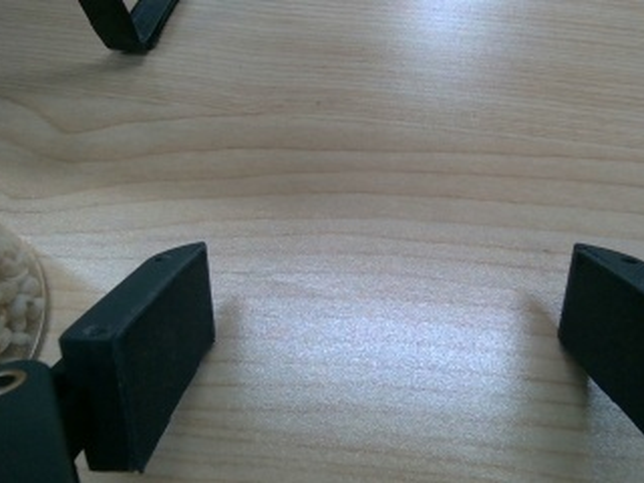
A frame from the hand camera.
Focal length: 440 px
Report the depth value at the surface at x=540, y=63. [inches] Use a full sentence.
By my estimate, the surface at x=540, y=63 is 6 inches from the camera.
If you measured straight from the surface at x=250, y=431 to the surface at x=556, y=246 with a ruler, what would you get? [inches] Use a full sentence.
The surface at x=556, y=246 lies at a distance from the surface at x=250, y=431 of about 3 inches.
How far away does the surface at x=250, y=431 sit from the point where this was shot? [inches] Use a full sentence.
Seen from the camera, the surface at x=250, y=431 lies at a depth of 4 inches.
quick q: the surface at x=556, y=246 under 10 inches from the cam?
Yes.
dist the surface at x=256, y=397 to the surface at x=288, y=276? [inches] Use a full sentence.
distance from the surface at x=256, y=397 to the surface at x=288, y=276 is roughly 1 inch
